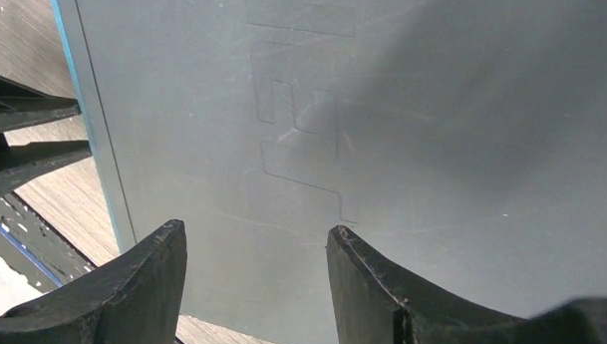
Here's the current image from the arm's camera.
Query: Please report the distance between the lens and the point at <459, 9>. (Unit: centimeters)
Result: 15.0 centimeters
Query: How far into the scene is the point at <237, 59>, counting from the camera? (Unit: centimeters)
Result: 18.9 centimeters
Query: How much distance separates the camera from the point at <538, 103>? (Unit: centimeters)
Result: 15.1 centimeters
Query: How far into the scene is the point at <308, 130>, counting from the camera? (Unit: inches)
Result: 7.5 inches
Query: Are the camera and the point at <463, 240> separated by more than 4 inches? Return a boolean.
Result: True
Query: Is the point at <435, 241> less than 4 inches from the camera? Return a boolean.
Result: False
